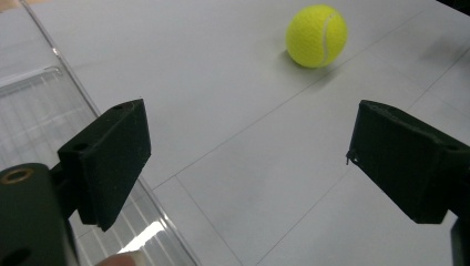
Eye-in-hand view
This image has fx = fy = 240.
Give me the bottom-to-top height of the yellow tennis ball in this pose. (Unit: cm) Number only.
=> 6.4
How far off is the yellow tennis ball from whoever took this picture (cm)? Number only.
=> 24.4
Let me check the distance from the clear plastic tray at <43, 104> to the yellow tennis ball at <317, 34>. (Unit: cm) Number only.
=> 26.8
